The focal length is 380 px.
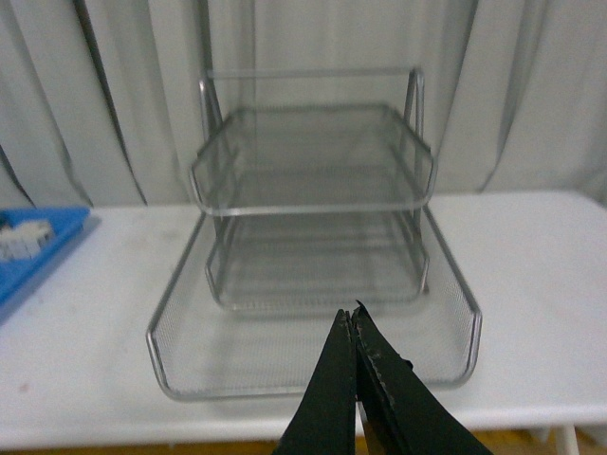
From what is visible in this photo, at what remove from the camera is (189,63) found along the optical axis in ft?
1.952

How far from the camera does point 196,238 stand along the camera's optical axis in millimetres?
435

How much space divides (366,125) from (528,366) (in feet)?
1.538

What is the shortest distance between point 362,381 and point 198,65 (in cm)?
63.6

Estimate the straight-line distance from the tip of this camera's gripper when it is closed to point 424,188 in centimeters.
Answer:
33.2

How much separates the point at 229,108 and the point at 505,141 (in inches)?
20.02

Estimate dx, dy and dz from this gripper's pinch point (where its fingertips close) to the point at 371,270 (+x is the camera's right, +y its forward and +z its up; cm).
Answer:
(9.3, 46.4, -3.5)

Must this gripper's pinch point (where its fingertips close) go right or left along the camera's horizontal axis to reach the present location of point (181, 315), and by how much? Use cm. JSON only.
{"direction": "left", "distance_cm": 11.9}

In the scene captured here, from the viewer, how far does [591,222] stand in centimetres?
67.2

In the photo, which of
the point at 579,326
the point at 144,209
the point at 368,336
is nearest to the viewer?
the point at 368,336

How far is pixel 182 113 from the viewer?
63.5cm

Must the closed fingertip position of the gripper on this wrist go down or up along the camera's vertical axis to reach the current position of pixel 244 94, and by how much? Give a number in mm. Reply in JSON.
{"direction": "up", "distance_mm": 264}

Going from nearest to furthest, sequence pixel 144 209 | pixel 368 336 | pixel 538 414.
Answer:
1. pixel 368 336
2. pixel 538 414
3. pixel 144 209

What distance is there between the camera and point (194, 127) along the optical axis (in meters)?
0.648

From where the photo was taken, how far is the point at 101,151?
68.3 cm

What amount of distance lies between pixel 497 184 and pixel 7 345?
2.723 feet

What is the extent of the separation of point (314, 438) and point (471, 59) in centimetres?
70.3

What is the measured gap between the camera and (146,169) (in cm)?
70.7

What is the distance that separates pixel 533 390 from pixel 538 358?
4.7cm

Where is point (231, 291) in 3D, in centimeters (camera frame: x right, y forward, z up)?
(-10.1, 53.1, -8.3)

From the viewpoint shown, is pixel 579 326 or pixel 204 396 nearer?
pixel 204 396

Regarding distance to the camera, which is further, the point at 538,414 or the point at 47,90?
the point at 47,90

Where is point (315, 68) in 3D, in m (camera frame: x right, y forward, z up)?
(0.020, 0.642, 0.279)

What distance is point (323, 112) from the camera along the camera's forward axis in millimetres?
691

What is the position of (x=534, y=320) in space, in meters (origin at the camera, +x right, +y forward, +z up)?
(0.291, 0.472, -0.112)

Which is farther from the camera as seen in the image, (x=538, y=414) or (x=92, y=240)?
(x=92, y=240)

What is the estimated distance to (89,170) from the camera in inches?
27.63
